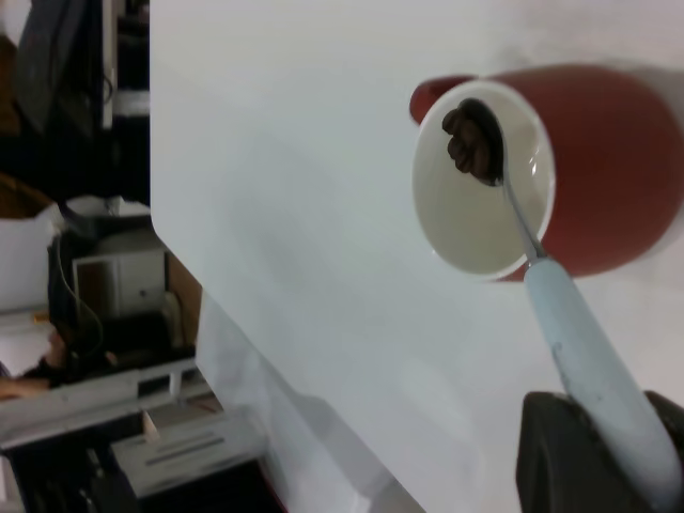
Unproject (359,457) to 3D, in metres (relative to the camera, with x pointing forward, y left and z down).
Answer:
(1.119, -0.039, 0.335)

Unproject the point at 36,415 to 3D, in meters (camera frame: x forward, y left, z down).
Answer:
(1.520, 0.695, 0.353)

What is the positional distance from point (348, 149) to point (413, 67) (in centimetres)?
8.7

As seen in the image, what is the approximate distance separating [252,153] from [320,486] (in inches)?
31.88

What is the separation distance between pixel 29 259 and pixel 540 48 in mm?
3252

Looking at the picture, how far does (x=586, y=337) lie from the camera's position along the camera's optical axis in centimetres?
11.9

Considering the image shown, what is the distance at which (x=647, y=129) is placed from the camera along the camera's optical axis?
0.254m

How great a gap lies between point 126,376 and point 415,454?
4.311ft

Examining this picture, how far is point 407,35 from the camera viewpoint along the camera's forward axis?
40.4 cm

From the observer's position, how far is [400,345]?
45.7 cm

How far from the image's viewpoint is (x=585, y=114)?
239 mm

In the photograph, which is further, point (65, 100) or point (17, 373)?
point (17, 373)

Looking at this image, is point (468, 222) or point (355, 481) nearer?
point (468, 222)

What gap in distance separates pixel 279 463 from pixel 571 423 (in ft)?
4.325

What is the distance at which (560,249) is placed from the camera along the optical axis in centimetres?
24.1

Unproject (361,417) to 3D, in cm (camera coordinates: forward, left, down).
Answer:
(51.3, -1.9, 12.2)

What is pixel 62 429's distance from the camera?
1.539 metres

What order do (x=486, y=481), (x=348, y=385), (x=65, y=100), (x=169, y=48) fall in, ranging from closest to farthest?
(x=486, y=481) → (x=348, y=385) → (x=169, y=48) → (x=65, y=100)

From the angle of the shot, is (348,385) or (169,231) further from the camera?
(169,231)

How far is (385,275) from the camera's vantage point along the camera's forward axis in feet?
1.505

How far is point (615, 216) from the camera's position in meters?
0.246

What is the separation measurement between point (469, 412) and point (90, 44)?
1086 millimetres

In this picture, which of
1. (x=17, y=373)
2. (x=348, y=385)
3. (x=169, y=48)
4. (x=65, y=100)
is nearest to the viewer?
(x=348, y=385)
